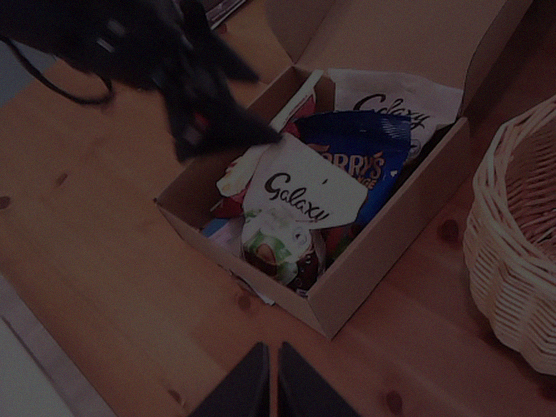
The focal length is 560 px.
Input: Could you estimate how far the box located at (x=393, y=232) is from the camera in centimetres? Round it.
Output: Roughly 45 cm from the viewpoint.
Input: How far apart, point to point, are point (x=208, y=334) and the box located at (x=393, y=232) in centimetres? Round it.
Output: Roughly 18 cm.
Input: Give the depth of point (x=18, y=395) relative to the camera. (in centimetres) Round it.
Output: Its depth is about 50 cm.
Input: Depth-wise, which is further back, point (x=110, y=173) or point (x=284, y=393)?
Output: Point (x=110, y=173) is the farther one.
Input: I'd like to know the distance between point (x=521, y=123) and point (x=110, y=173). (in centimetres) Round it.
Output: Around 47 cm, point to point.
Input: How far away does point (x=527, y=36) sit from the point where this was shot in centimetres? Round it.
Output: It's roughly 60 cm from the lens.
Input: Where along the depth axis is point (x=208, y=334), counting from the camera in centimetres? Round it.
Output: Roughly 49 cm from the viewpoint.
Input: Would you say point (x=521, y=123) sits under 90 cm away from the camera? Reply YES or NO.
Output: YES
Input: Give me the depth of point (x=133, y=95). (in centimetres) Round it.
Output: About 77 cm.
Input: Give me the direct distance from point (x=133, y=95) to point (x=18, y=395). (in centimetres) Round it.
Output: Around 42 cm.
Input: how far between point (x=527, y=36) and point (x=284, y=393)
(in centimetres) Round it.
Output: Best guess: 59 cm.
